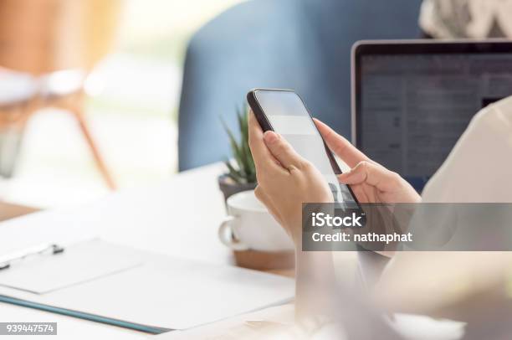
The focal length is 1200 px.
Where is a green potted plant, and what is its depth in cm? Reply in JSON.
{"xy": [239, 160], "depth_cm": 145.9}
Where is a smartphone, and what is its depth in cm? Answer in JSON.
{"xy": [299, 134], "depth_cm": 114.2}
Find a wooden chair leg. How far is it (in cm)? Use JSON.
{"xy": [91, 141], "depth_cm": 364.3}
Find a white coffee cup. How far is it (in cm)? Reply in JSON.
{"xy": [252, 226], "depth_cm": 128.4}
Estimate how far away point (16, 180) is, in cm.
406.0
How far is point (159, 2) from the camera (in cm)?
507.3
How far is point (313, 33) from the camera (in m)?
2.21
